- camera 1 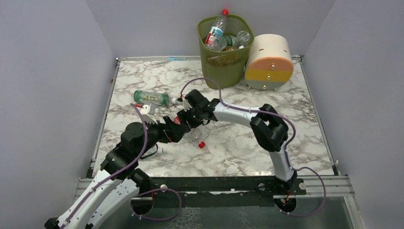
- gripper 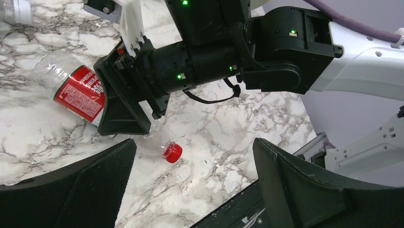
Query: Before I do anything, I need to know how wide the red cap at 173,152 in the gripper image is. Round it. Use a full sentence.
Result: For the red cap at 173,152 in the gripper image, the width is 1 in.
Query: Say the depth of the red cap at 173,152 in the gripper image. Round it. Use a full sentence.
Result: The camera is separated from the red cap at 173,152 in the gripper image by 13 in.
